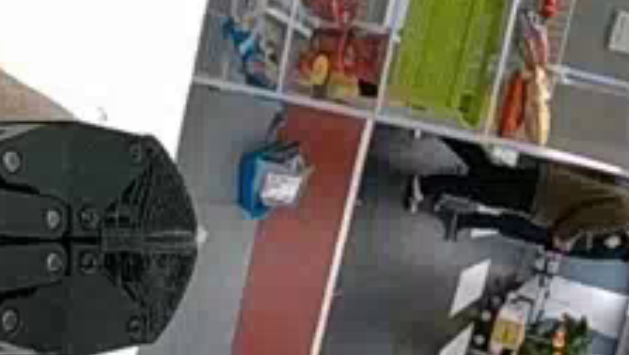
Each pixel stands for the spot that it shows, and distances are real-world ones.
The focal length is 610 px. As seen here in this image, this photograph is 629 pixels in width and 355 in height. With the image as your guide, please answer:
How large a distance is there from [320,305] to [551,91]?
69.64 inches

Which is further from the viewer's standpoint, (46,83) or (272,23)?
(272,23)

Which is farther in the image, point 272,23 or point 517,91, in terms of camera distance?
point 272,23

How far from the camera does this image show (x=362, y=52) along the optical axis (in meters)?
1.635

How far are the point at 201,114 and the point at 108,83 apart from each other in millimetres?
1473

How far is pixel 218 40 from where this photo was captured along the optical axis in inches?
72.32

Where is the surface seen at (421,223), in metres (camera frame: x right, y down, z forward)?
(0.827, 0.359, 4.615)

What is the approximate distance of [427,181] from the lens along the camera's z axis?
4.294m

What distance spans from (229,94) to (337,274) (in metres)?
1.525

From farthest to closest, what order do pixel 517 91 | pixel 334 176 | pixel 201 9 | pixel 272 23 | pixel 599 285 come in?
pixel 599 285 → pixel 334 176 → pixel 272 23 → pixel 517 91 → pixel 201 9

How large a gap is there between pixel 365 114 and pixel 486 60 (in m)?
0.351

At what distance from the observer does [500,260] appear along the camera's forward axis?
9.125 meters

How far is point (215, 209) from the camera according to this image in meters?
2.176

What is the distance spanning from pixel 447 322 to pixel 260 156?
4.834 metres

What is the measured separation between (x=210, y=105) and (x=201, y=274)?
59.3cm

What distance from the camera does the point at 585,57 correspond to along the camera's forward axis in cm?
194.7

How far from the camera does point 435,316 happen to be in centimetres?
589.2

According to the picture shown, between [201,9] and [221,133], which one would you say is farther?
[221,133]

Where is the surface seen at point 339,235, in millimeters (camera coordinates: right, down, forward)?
(141, 308, 3220)

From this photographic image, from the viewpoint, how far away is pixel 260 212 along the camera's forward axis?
2.295 metres

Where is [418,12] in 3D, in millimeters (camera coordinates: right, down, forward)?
(257, -397, 1504)

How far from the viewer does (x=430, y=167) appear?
14.679ft

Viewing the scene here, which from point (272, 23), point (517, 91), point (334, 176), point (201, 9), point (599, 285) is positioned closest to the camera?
point (201, 9)
